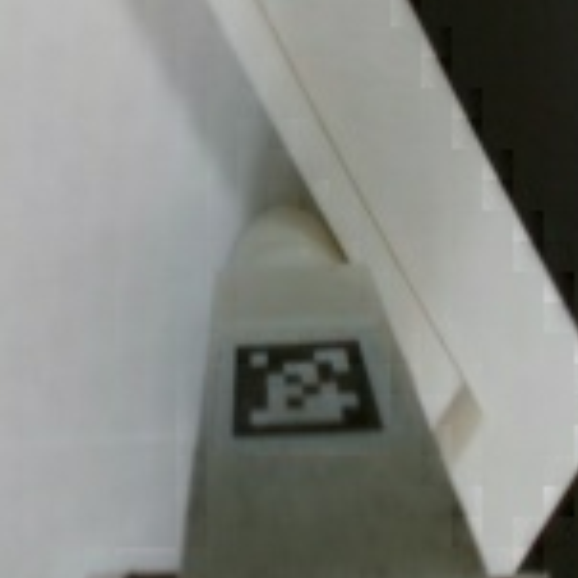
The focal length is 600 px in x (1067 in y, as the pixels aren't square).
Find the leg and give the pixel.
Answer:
(311, 411)

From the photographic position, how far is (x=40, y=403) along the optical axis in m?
0.149

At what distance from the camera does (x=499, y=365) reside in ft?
0.413

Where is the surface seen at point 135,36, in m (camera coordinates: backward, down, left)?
(-0.138, -0.033, 0.035)

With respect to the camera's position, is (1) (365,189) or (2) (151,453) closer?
(1) (365,189)

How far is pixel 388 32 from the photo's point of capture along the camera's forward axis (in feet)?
0.377

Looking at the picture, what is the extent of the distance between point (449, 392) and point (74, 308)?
88 mm

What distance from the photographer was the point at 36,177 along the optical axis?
141mm

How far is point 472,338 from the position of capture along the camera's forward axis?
0.409ft

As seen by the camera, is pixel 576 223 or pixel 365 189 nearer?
pixel 365 189

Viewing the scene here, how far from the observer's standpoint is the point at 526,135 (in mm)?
145

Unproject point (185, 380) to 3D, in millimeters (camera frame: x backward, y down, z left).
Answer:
(-150, 13, 26)

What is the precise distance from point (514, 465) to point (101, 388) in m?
0.097

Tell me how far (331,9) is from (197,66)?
39 mm

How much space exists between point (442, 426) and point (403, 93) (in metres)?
0.040

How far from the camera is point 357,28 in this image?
0.115 metres

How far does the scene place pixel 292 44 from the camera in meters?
0.115
